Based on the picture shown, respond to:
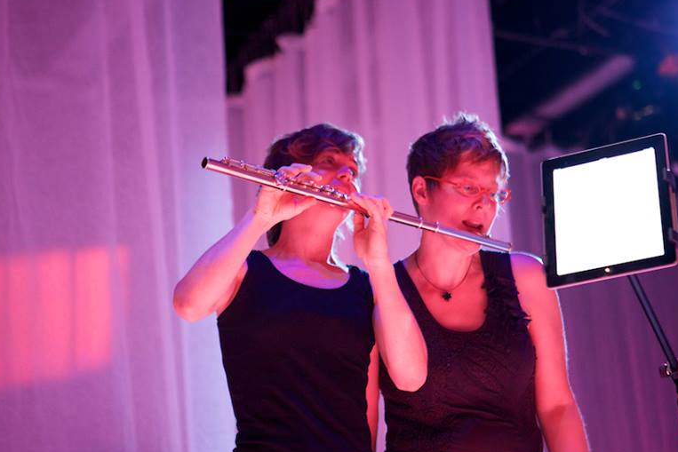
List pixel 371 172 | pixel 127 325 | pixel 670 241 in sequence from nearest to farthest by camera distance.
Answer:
pixel 670 241 → pixel 127 325 → pixel 371 172

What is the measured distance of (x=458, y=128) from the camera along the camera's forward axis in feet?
6.29

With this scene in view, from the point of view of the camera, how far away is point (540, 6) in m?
4.55

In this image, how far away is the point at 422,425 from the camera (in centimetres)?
175

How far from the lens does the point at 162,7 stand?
2329 millimetres

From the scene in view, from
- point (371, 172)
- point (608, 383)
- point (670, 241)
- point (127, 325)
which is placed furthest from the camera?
point (608, 383)

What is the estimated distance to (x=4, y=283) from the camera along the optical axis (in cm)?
195

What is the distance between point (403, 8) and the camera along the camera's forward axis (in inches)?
129

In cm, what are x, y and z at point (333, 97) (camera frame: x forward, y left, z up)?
(366, 2, 56)

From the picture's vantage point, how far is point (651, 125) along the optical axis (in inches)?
206

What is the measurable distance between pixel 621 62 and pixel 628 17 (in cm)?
53

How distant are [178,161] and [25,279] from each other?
52cm

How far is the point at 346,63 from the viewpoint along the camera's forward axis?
368 cm

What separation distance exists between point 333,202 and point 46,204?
2.47ft

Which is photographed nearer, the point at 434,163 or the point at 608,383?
the point at 434,163

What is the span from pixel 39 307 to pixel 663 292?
527 centimetres

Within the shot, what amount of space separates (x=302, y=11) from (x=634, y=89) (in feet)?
7.15

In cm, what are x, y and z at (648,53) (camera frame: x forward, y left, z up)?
(484, -175, 97)

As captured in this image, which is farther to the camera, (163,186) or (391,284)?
(163,186)

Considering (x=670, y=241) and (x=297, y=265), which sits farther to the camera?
(x=297, y=265)

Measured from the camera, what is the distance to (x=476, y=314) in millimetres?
1869

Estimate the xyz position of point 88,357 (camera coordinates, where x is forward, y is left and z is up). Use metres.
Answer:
(2.00, 0.60, -0.31)

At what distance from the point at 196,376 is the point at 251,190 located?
2.18 metres
